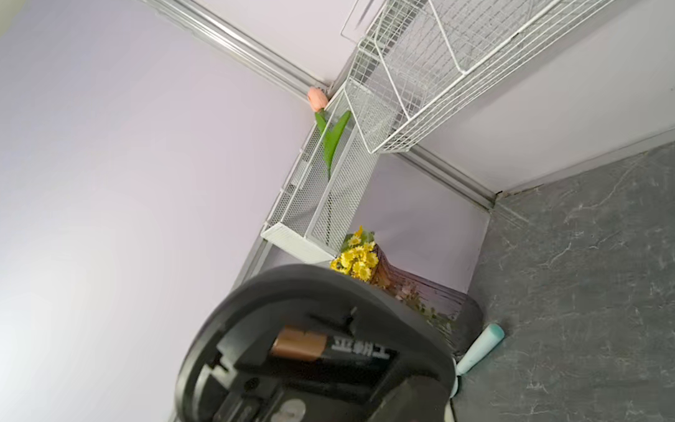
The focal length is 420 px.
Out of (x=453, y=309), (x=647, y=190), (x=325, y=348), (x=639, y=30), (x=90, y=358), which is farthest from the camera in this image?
(x=453, y=309)

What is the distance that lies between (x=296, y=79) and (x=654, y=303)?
24.50 inches

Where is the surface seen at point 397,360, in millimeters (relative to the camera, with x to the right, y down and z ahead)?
(18, 41, 125)

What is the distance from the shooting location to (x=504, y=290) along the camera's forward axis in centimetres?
70.4

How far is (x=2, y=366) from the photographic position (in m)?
0.581

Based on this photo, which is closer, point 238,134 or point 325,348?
point 325,348

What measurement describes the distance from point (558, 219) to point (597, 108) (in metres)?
0.160

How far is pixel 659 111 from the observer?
22.23 inches

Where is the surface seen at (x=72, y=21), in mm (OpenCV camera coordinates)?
(-467, -310, 710)

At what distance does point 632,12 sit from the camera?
0.479 metres

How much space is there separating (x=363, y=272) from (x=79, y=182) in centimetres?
48.3

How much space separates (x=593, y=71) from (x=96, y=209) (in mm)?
750

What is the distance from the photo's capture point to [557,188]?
70.6 cm

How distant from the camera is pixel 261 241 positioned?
73.3 centimetres

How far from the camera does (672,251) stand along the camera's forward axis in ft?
1.582

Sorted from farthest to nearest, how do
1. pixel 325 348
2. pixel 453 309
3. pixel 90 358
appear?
pixel 453 309
pixel 90 358
pixel 325 348

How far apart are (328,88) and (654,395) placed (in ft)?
2.046

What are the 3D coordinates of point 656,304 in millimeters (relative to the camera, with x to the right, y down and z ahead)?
(342, 94, 472)

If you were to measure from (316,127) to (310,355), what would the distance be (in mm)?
714

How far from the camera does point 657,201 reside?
531mm

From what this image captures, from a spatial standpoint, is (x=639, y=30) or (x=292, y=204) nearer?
(x=639, y=30)

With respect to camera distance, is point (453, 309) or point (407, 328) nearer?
point (407, 328)

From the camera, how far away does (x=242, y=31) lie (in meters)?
0.766
